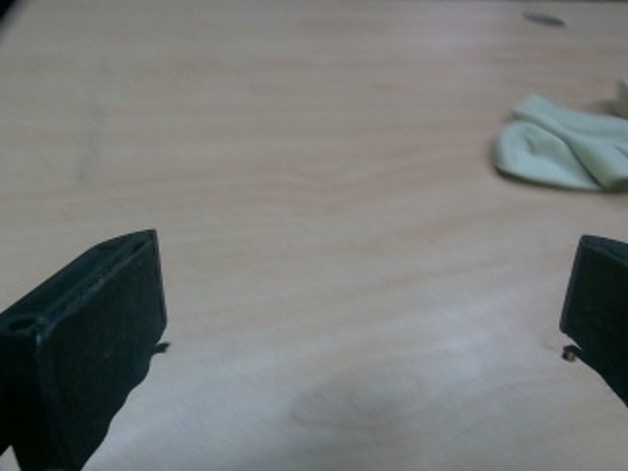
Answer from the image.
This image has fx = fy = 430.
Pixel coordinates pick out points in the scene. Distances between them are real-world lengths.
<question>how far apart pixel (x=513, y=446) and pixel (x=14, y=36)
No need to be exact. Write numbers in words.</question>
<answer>forty-four centimetres</answer>
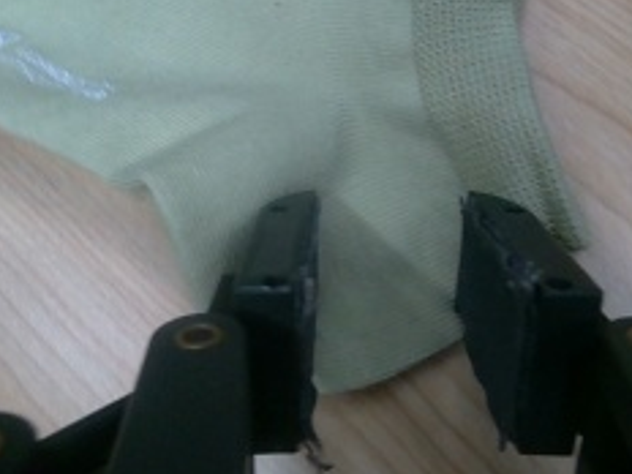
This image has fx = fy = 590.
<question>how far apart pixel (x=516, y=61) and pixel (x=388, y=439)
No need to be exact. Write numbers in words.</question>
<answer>seven centimetres</answer>
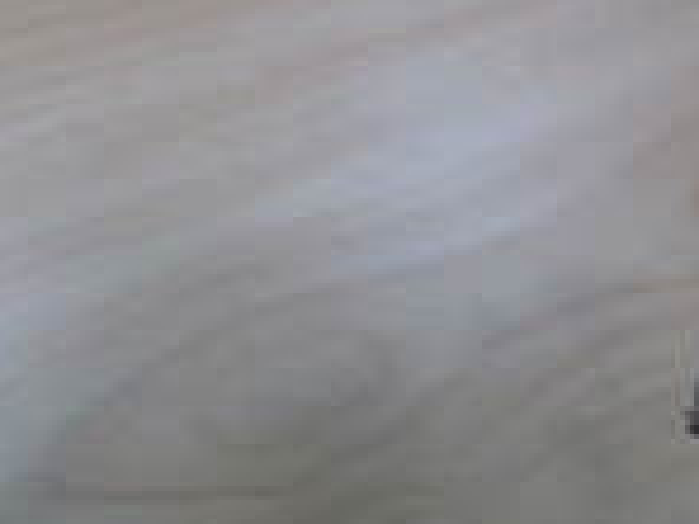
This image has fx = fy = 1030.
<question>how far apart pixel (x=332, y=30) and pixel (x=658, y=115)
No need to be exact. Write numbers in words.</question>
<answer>five centimetres</answer>
